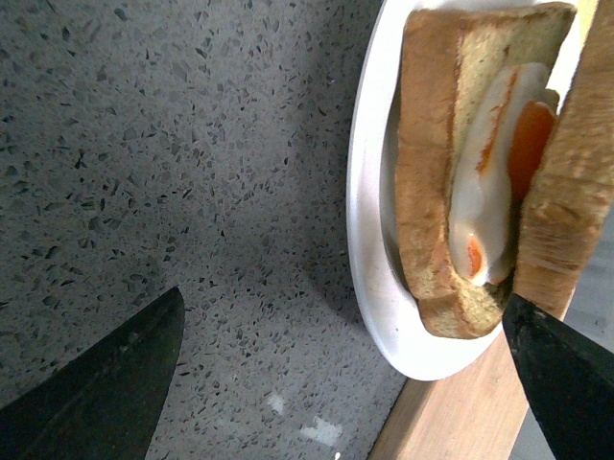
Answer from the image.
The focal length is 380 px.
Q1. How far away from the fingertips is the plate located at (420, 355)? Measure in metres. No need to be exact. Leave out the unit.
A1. 0.07

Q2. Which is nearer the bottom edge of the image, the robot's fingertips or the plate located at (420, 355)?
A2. the plate located at (420, 355)

